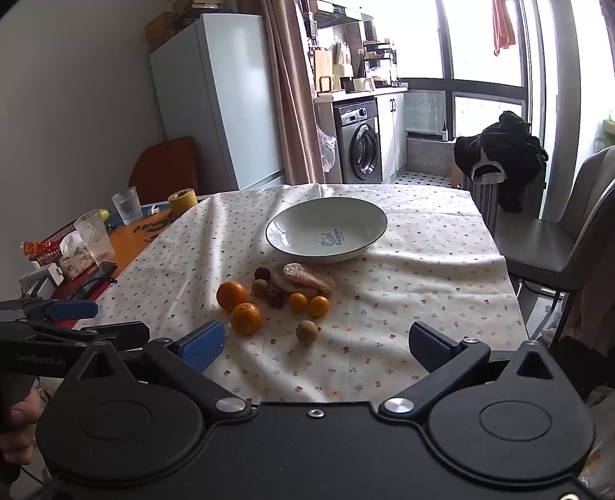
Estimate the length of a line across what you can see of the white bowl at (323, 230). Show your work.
Physical size ≈ 20.2 cm
Edge pixels: (266, 235), (386, 226)
Size in the image = √((386 − 266)² + (235 − 226)²) = 120 px
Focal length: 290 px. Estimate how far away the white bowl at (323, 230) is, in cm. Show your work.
Depth = focal length × physical size ÷ size in the image = 290 × 20.2 ÷ 120 = 48.8 cm
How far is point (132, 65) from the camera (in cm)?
103.4
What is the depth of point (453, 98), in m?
2.30
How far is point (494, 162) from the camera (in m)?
1.05
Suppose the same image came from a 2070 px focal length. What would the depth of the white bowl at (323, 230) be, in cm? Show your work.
Depth = focal length × physical size ÷ size in the image = 2070 × 20.2 ÷ 120 = 348.4 cm
